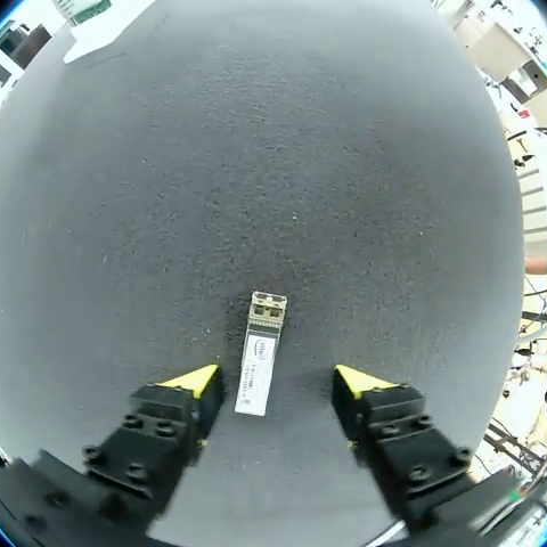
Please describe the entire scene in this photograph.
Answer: A small metallic module with a white printed label rests on a dark grey, textured surface, between two black gripper fingers with yellow tips. A white object with a green part is partly visible at the upper left edge. Cables and other assorted items appear in the cluttered background on the right.
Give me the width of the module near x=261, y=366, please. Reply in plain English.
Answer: For the module near x=261, y=366, the width is 0.5in.
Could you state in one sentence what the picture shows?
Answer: The picture shows an open black gripper with yellow tips positioned around a small metallic module with a white label on a dark grey surface.
